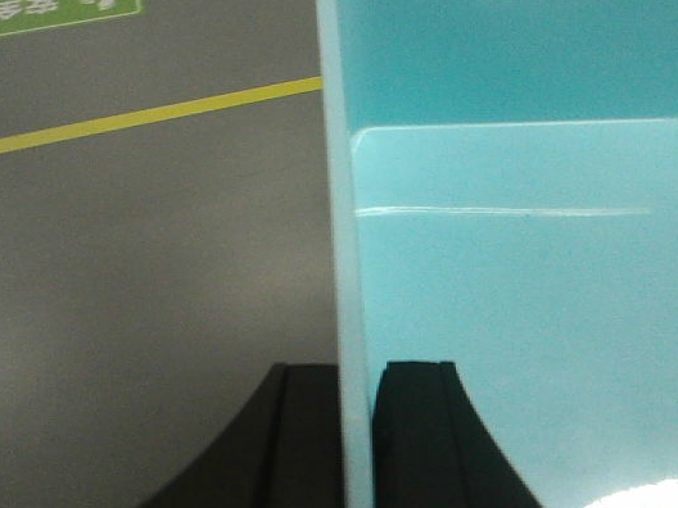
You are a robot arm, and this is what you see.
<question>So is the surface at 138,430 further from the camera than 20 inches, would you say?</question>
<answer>yep</answer>
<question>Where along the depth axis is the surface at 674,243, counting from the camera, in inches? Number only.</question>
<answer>8.4</answer>
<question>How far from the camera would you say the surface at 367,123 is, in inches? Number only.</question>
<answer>9.0</answer>
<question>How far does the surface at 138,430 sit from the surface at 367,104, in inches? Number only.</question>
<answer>43.2</answer>
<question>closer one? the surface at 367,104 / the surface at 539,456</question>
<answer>surface at 539,456</answer>
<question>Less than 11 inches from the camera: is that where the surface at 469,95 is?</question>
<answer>yep</answer>
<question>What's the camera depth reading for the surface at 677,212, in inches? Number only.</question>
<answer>8.4</answer>
